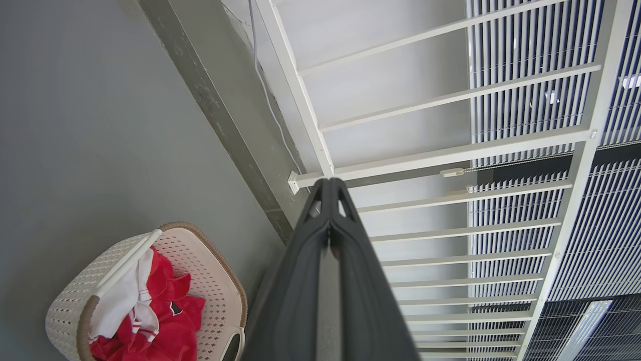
What is the distance between the camera and the basket at (210, 271)? Give it in millimeters. No need to be exact. Return JSON.
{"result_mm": 491}

Depth estimate for point (462, 221), please. Give it in millimeters. No need to be exact. Return JSON.
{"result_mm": 1140}

Point (239, 38) and point (82, 221): which of them is farther from the lens? Return JSON.
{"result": "point (239, 38)"}

